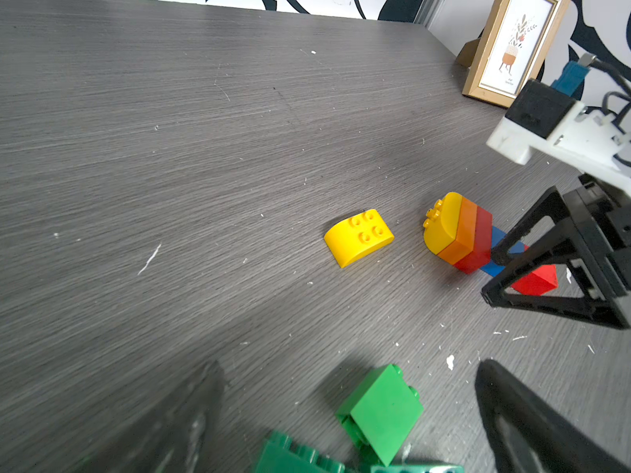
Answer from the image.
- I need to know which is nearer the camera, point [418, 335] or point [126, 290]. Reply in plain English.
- Should be point [126, 290].
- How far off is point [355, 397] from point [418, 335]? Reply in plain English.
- Straight line: 8.3cm.
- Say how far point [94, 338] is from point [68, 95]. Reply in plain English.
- Straight line: 21.0cm.
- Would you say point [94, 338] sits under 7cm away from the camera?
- No
